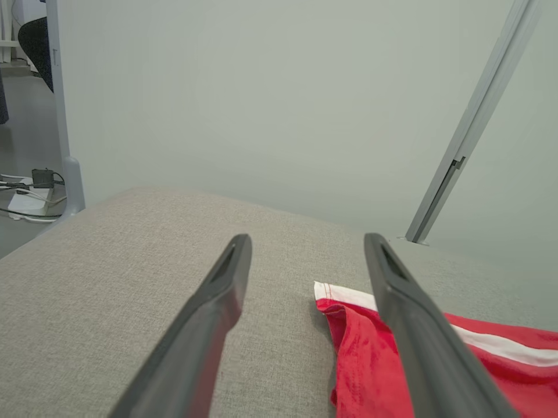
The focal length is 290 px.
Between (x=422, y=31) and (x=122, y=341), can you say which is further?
(x=422, y=31)

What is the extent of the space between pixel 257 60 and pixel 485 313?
2.178 ft

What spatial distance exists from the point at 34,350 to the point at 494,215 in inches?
37.39

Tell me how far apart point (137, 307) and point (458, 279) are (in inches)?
16.71

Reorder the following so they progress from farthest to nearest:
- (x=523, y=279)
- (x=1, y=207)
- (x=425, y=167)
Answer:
1. (x=1, y=207)
2. (x=425, y=167)
3. (x=523, y=279)

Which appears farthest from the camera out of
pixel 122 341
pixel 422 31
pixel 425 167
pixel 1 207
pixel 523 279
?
pixel 1 207

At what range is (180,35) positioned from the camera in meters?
0.67

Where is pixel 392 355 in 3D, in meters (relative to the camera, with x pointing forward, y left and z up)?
(0.238, -0.101, -0.132)

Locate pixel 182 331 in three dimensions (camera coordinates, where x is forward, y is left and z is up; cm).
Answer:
(6.8, 2.2, -2.9)

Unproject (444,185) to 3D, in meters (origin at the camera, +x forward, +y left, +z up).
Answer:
(0.734, -0.454, 0.066)

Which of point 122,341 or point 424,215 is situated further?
point 424,215

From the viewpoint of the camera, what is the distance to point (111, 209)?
0.42 metres

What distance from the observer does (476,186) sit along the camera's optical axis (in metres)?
0.71

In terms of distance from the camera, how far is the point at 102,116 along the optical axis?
2.549 ft

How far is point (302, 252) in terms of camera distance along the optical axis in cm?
38.8

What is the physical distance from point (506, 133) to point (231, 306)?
0.84m

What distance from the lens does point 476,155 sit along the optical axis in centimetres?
68.2

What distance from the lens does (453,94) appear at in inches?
24.83

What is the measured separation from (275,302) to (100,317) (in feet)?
0.50

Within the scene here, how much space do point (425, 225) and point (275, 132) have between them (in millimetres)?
499

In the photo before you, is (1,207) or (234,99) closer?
(234,99)

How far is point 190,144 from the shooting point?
2.535ft

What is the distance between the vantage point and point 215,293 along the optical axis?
7.8 centimetres
